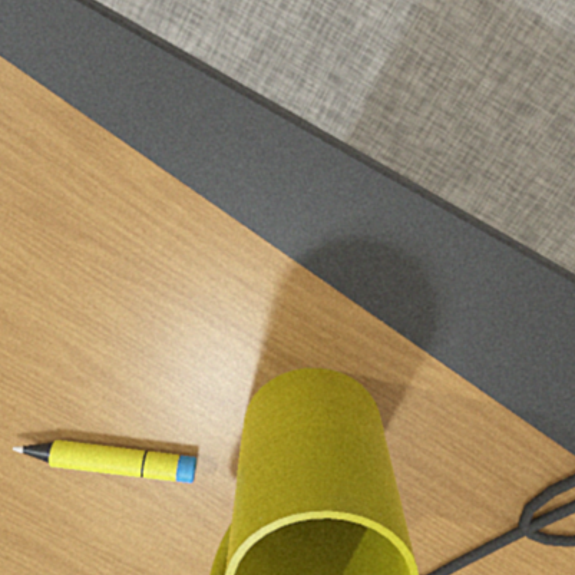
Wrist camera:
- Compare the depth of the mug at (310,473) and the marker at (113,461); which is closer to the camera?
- Looks like the mug.
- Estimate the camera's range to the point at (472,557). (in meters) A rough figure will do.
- 0.38 m from the camera.
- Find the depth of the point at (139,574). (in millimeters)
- Close to 394 mm.
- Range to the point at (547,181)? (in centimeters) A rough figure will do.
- Looks like 107 cm.
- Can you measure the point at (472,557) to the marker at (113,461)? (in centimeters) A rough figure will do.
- Straight line: 22 cm.
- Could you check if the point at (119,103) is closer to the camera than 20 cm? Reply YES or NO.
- NO.
